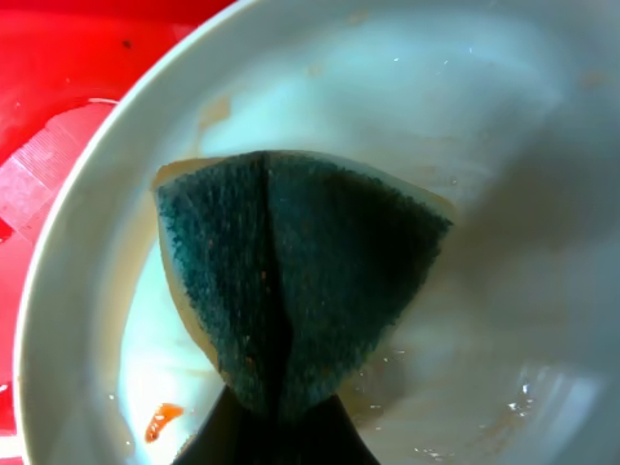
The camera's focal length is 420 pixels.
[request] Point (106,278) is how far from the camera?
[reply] 3.6 inches
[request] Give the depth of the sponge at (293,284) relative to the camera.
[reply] 2.9 inches
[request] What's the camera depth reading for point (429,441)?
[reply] 4.7 inches
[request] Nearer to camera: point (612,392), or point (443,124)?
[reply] Point (443,124)
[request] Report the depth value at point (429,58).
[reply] 3.9 inches
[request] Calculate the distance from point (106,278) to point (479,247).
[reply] 3.7 inches
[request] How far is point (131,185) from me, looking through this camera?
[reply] 3.5 inches
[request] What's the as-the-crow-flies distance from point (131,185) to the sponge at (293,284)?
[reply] 1.7 inches
